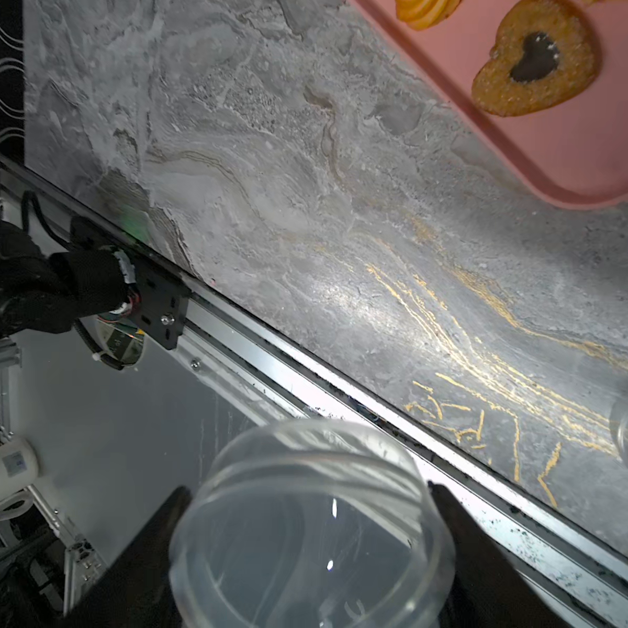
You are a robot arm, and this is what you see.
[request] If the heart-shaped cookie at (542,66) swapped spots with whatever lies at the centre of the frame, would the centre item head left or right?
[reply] Right.
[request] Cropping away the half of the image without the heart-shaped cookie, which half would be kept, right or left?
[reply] Right.
